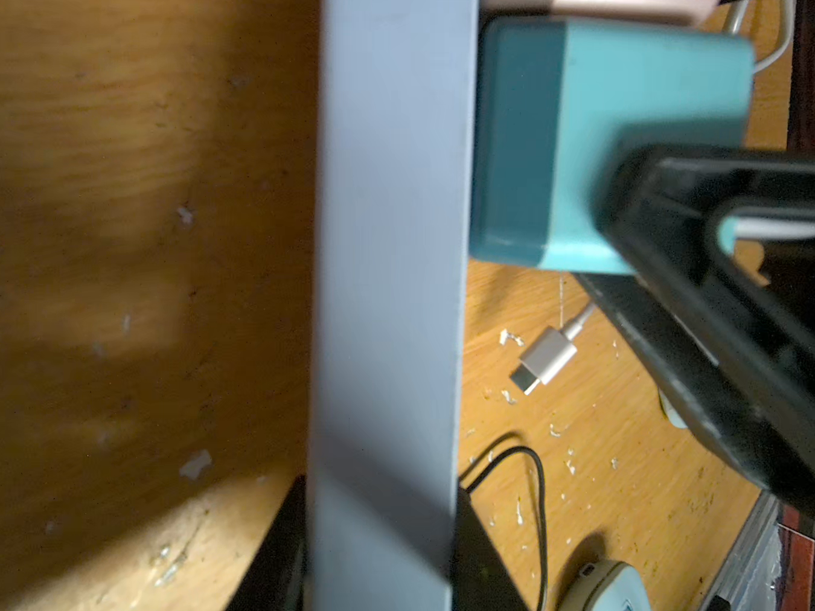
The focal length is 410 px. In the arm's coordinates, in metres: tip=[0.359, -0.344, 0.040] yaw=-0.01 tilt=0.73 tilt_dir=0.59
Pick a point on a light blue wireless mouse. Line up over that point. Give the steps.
Light blue wireless mouse: pixel (602, 592)
Spot straight below the gripper: (311, 444)
Error right in the picture ≈ 0.148 m
Error up in the picture ≈ -0.111 m
Picture right, in the arm's axes = (cos(yaw), sin(yaw)) = (cos(-0.01), sin(-0.01)) = (1.000, -0.010)
Picture up, in the arm's axes = (-sin(yaw), cos(yaw)) = (0.010, 1.000)
Move = error right * picture right + error up * picture up = 0.148 * (1.000, -0.010) + (-0.111) * (0.010, 1.000) = (0.147, -0.112) m
New position = tip + move = (0.359, -0.344) + (0.147, -0.112) = (0.506, -0.456) m
Length of the move = sqrt(0.147^2 + (-0.112)^2) = 0.185 m
Already lined up (within 0.02 m)? 0.185 >= 0.02, so no
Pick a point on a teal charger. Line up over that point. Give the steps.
Teal charger: pixel (589, 137)
Spot straight below the gripper: (311, 444)
Error right in the picture ≈ 0.017 m
Error up in the picture ≈ 0.071 m
Picture right, in the arm's axes = (cos(yaw), sin(yaw)) = (cos(-0.01), sin(-0.01)) = (1.000, -0.010)
Picture up, in the arm's axes = (-sin(yaw), cos(yaw)) = (0.010, 1.000)
Move = error right * picture right + error up * picture up = 0.017 * (1.000, -0.010) + 0.071 * (0.010, 1.000) = (0.018, 0.071) m
New position = tip + move = (0.359, -0.344) + (0.018, 0.071) = (0.377, -0.273) m
Length of the move = sqrt(0.018^2 + 0.071^2) = 0.073 m
Already lined up (within 0.02 m)? 0.073 >= 0.02, so no
